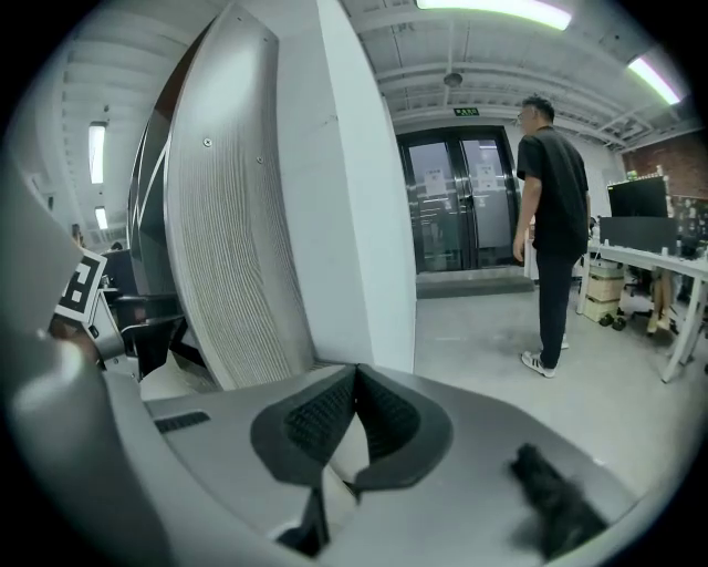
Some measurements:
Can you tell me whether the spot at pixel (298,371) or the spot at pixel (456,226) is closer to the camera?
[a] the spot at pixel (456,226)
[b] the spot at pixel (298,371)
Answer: [b] the spot at pixel (298,371)
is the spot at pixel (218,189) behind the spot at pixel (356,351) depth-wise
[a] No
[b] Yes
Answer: [a] No
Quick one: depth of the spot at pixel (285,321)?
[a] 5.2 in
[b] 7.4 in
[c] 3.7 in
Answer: [b] 7.4 in
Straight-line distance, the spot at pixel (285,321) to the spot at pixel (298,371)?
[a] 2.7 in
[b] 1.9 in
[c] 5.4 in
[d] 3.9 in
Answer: [a] 2.7 in
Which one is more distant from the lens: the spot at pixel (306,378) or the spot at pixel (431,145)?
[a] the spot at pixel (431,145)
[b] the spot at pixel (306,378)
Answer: [a] the spot at pixel (431,145)
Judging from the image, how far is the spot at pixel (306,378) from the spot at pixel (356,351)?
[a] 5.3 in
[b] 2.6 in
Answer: [a] 5.3 in
